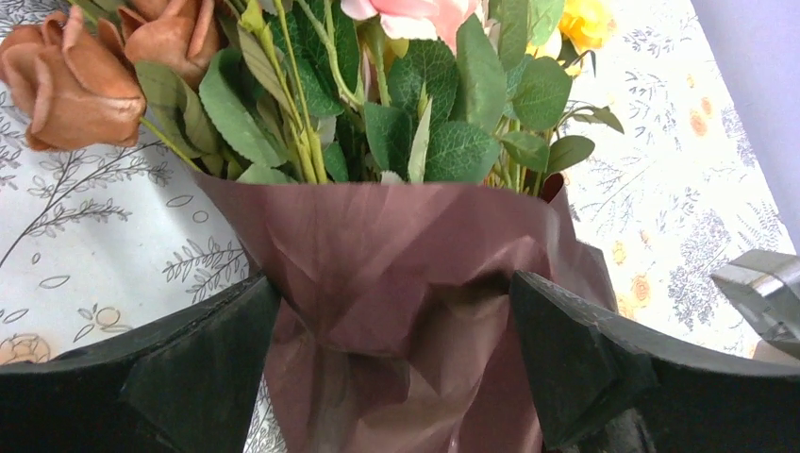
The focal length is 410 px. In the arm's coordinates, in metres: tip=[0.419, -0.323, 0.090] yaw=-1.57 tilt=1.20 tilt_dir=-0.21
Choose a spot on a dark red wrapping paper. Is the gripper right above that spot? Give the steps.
Dark red wrapping paper: pixel (396, 237)
Spot straight below the gripper: (395, 282)
Error right in the image ≈ -0.014 m
Error up in the image ≈ 0.009 m
Image right, in the arm's axes = (cos(yaw), sin(yaw)) = (cos(-1.57), sin(-1.57)) = (0.001, -1.000)
Image up, in the arm's axes = (-sin(yaw), cos(yaw)) = (1.000, 0.001)
Move = error right × image right + error up × image up = -0.014 × (0.001, -1.000) + 0.009 × (1.000, 0.001) = (0.009, 0.014) m
Goal = tip + move = (0.419, -0.323) + (0.009, 0.014) = (0.428, -0.309) m
Length of the move = √(0.009² + 0.014²) = 0.017 m
Lined up (within 0.02 m)? 0.017 < 0.02, so yes
